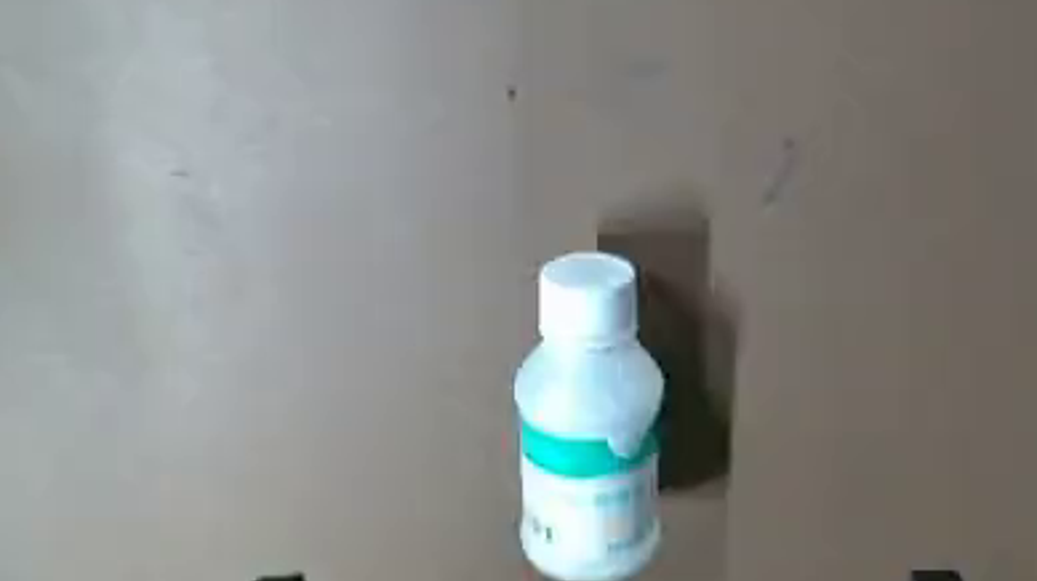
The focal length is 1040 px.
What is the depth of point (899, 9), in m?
0.29
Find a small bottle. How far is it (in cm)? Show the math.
Location: (593, 385)
Edges: (521, 418), (654, 418)
Span in pixels = 654 − 521 = 133 px
Real span ≈ 4.0 cm
Depth = focal length × real span ÷ span in pixels = 1040 × 4.0 ÷ 133 = 31.3 cm
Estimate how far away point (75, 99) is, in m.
0.33
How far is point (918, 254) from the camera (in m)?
0.32
